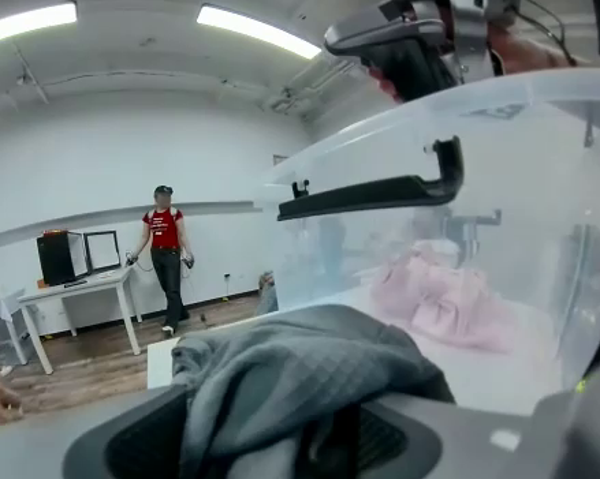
Question: Between the spot at [78, 289] and the spot at [243, 298], which is at greater depth?
Answer: spot at [243, 298]

Question: Estimate the camera's range to the spot at [86, 370]. Report lengths in metres.
Answer: 0.93

Question: Can you tell how much farther the camera is from the spot at [317, 139] than from the spot at [75, 217], in metres?
Answer: 2.10

